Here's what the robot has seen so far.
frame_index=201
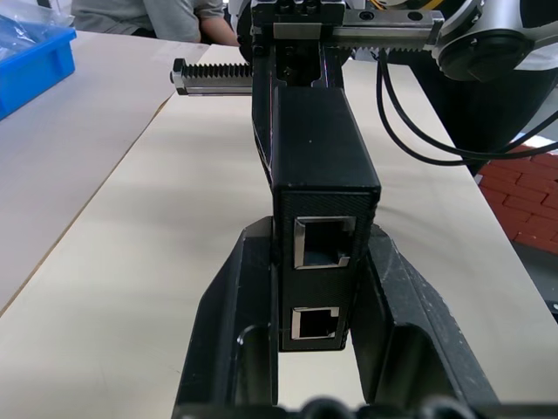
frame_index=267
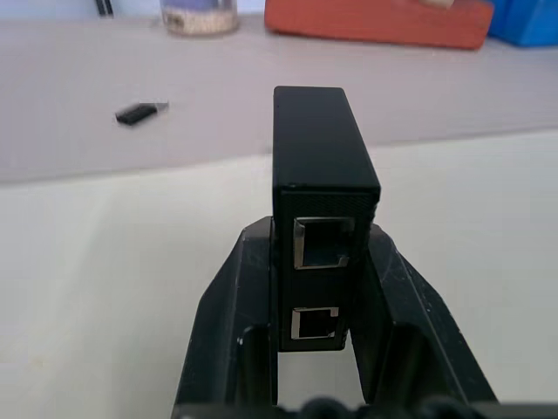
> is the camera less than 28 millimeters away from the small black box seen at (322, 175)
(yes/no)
no
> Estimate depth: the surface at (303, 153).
68 millimeters
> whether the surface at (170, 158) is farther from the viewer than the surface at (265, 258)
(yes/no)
yes
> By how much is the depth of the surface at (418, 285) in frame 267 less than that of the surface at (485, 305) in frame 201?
191 millimeters
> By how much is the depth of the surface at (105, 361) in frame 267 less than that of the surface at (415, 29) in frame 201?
32 millimeters
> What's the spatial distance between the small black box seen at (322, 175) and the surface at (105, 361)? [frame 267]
89 millimeters
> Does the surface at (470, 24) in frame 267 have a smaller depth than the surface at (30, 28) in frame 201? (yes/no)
yes
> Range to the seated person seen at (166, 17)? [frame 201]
1106 millimeters
